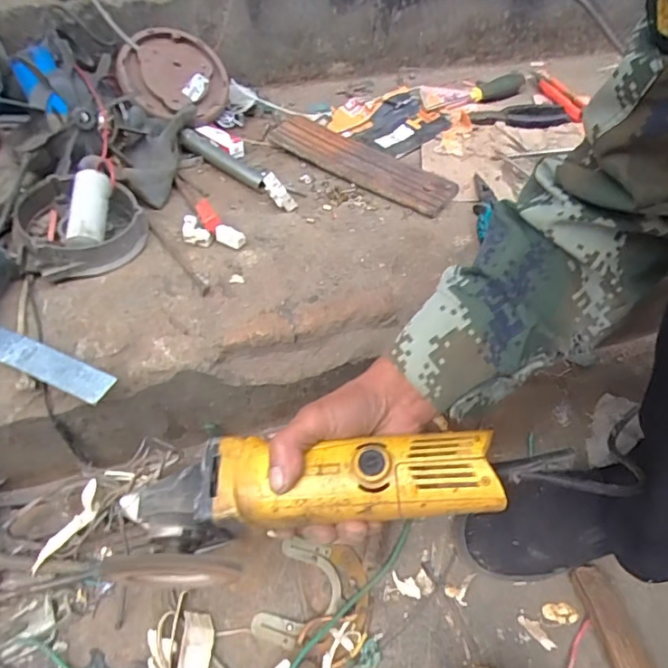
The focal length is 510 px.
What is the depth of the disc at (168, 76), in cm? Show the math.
Endpoints: (116, 76), (228, 76)
Actual size ≈ 15.5 cm
Apparent size = 228 − 116 = 112 px
Distance from the camera = focal length × actual size ÷ apparent size = 510 × 15.5 ÷ 112 = 70.6 cm
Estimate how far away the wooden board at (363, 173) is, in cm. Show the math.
Endpoints: (273, 127), (450, 203)
Actual size ≈ 25.8 cm
Apparent size = √((450 − 273)² + (203 − 127)²) = 193 px
Distance from the camera = focal length × actual size ÷ apparent size = 510 × 25.8 ÷ 193 = 68.2 cm
